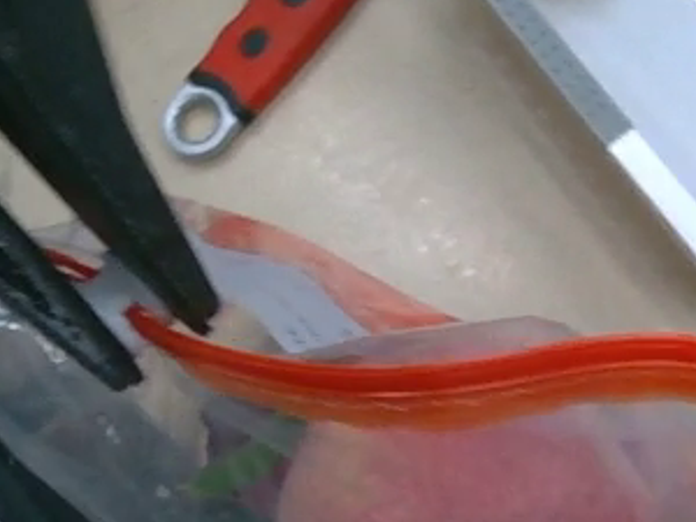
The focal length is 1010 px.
Along the camera's viewing axis, the red-handled wrench located at column 288, row 8 is 42.9 cm out.
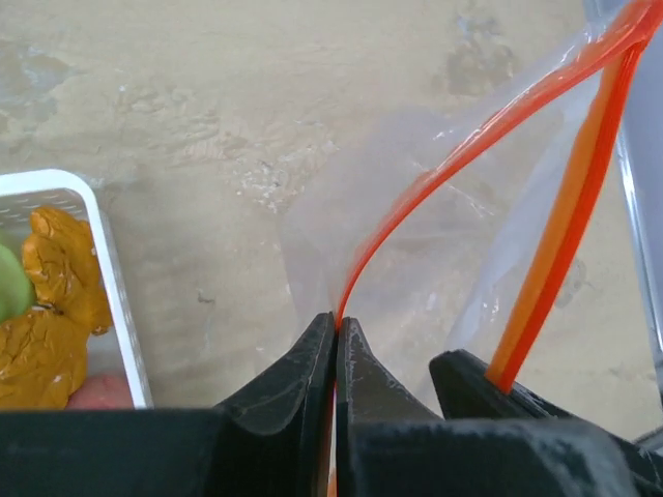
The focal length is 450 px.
Along the camera's viewing axis, the white tray located at column 20, row 186 is 23.9 cm out.
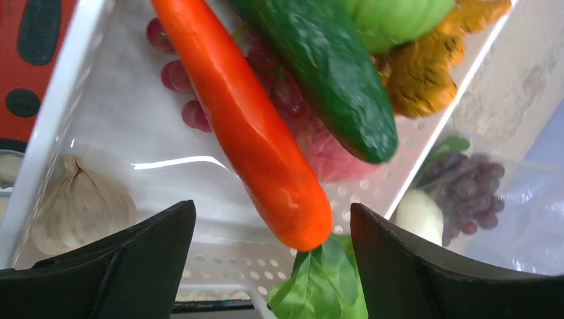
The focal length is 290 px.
Along the camera's viewing axis, the green cucumber located at column 320, row 73 is 12.4 cm out.
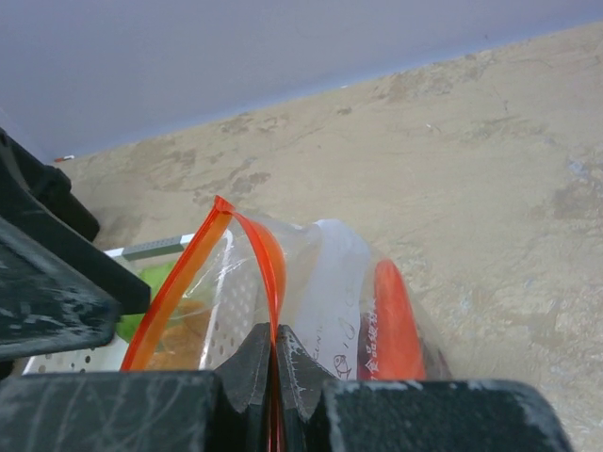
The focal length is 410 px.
Along the camera's viewing axis, the zipper located at column 184, row 273 is 20.4 cm out.
